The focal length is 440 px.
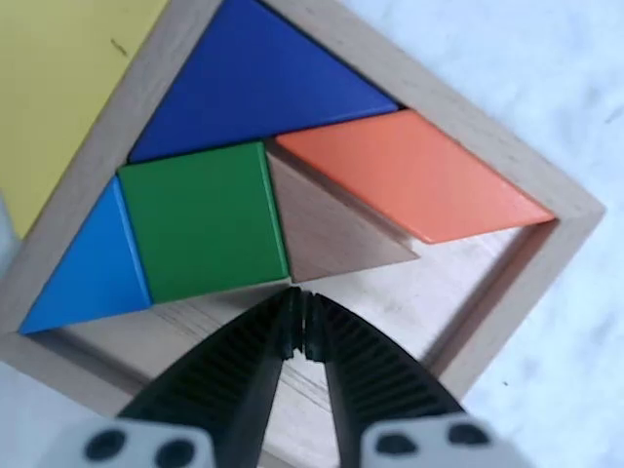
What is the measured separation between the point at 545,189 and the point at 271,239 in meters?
0.074

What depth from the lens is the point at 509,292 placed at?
0.122 m

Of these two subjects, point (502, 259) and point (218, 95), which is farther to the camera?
point (502, 259)

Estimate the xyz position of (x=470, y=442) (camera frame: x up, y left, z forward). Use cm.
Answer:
(-3.4, -2.4, 7.3)

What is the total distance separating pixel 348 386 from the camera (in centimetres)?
8.8

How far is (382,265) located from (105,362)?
0.266 ft

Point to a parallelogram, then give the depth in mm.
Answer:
(409, 176), 113 mm

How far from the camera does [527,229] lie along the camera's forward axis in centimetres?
12.6

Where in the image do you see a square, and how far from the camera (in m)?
(199, 219), 0.111 m

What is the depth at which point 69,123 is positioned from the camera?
0.106m

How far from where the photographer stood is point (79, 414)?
12.5 cm

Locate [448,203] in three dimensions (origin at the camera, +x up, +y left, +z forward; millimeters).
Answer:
(8, -33, 115)

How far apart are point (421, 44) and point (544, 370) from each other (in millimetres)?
103

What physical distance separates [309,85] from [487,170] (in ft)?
0.166

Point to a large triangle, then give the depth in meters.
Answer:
(253, 89), 0.107 meters

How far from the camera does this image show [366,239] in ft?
0.374

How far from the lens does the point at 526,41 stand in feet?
0.391

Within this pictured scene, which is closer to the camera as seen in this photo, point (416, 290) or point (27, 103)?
point (27, 103)

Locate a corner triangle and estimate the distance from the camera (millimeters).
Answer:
(89, 274), 111 millimeters

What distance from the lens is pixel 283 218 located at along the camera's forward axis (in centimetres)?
11.1
